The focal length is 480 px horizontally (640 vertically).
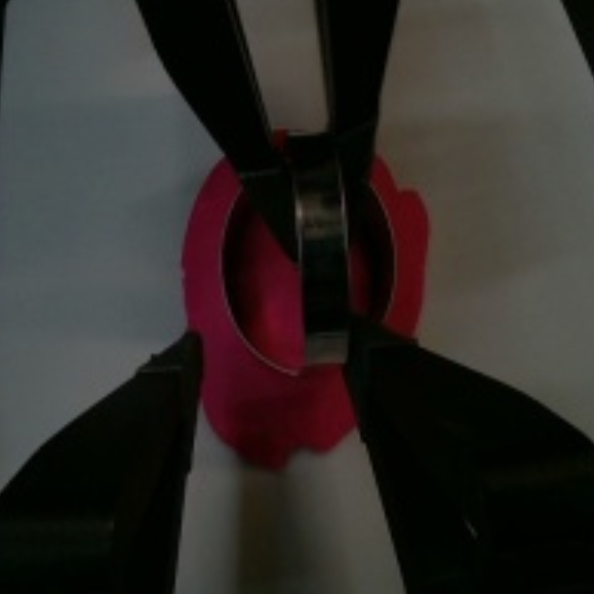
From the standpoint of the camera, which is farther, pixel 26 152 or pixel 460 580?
pixel 26 152

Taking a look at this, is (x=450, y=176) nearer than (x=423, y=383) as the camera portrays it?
No

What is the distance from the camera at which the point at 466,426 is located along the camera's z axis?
3.44 inches

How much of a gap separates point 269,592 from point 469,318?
0.105m

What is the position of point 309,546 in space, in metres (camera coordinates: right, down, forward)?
(0.004, 0.064, 0.168)

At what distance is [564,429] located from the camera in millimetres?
84

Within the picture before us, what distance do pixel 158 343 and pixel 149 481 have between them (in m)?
0.102

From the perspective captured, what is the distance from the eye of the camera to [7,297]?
18.9cm

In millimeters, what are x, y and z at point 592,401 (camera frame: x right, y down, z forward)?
(106, 28, 181)

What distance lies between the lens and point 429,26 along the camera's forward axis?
224 millimetres

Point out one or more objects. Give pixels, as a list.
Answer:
- cutter ring (324, 263)

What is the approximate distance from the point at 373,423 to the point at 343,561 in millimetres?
58

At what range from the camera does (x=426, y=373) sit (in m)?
0.107

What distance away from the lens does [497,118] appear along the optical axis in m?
0.212

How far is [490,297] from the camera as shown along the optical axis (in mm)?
191

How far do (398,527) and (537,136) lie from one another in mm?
154

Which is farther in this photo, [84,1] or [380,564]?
[84,1]

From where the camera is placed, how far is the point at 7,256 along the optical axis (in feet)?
0.634
